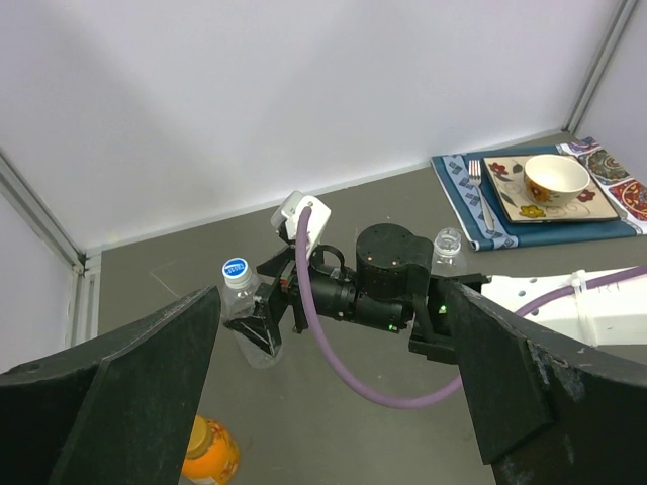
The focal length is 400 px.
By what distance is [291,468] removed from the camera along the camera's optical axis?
500mm

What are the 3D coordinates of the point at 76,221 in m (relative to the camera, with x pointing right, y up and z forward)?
(-0.482, 0.041, 0.747)

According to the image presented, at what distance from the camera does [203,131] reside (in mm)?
709

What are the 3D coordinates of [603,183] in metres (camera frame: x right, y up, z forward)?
(0.586, 0.127, 0.834)

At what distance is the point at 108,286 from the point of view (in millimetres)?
713

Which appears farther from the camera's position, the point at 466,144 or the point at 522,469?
the point at 466,144

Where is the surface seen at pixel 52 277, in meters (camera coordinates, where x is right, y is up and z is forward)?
(-0.499, -0.062, 0.705)

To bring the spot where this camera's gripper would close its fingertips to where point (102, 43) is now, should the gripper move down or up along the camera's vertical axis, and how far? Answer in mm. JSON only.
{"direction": "up", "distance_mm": 309}

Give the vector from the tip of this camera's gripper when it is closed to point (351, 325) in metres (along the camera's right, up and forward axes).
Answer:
(0.035, -0.114, 0.487)

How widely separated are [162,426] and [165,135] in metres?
0.68

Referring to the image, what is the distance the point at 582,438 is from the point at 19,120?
0.77 meters

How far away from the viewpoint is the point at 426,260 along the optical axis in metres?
0.35

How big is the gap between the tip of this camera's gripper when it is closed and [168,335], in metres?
0.06

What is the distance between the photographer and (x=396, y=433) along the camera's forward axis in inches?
20.60

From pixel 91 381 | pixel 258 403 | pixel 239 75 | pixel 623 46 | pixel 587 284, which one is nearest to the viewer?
pixel 91 381

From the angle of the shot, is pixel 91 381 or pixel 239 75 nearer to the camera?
pixel 91 381

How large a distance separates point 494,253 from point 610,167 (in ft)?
1.27

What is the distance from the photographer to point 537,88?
89.8 cm

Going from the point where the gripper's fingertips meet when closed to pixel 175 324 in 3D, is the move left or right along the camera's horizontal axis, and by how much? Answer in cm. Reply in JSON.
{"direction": "left", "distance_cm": 4.4}

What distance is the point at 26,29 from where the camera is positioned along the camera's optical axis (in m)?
0.53

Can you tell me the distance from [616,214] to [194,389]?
0.86m

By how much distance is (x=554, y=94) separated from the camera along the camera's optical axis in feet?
3.05

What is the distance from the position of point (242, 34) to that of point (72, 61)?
0.822 feet

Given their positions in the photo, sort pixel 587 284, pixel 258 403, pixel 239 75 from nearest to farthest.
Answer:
pixel 587 284 < pixel 258 403 < pixel 239 75

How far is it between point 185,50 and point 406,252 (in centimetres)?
49.3

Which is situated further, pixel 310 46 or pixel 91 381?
pixel 310 46

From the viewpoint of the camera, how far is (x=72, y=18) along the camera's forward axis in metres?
0.54
